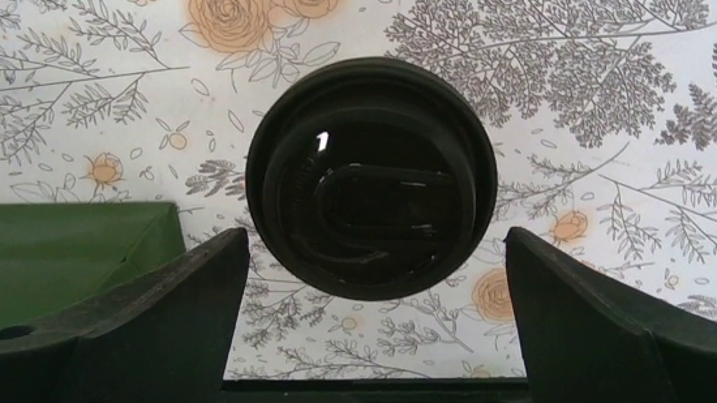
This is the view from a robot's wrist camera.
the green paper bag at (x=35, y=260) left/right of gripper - left
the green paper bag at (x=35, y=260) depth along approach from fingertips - 0.039 m
